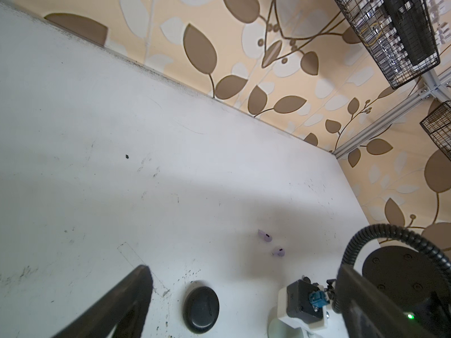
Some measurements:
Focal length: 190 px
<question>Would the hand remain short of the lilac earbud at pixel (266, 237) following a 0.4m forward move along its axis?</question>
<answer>No</answer>
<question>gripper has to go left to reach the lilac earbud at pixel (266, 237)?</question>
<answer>No</answer>
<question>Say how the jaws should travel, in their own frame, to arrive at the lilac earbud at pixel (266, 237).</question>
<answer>Right: 0.049m, down: 0.204m and forward: 0.225m</answer>
